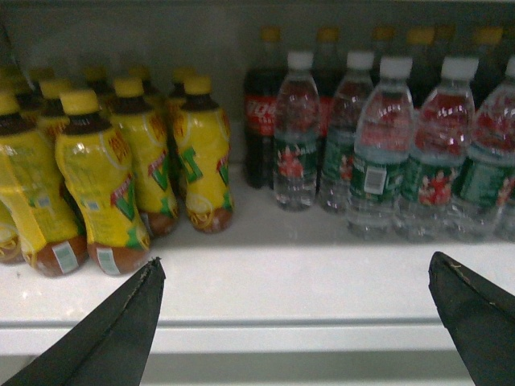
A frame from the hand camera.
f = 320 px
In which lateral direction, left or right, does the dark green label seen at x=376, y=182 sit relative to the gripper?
right
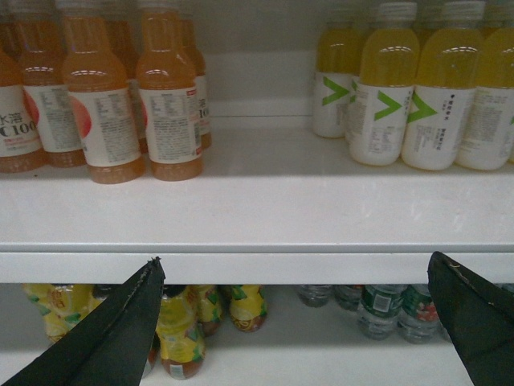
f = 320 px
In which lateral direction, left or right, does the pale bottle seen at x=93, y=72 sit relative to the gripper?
left
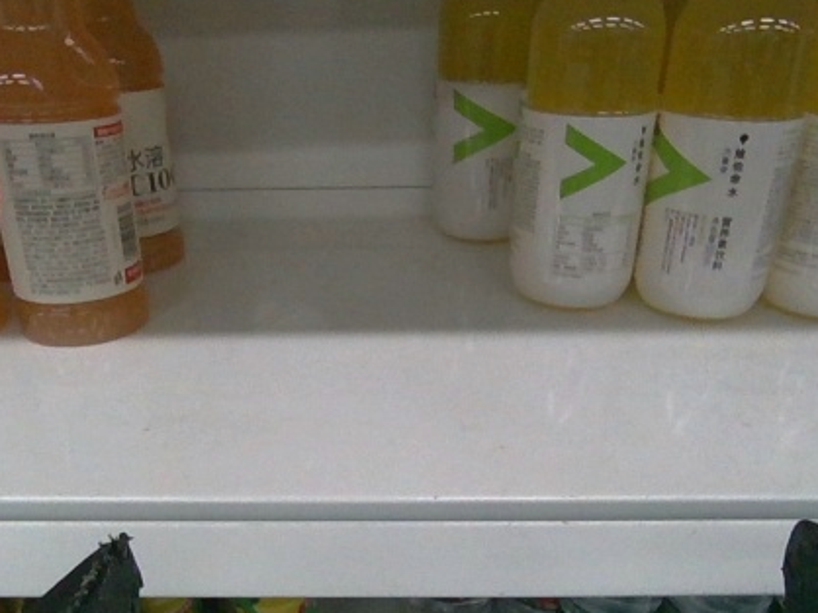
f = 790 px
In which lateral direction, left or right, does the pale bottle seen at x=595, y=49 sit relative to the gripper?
right
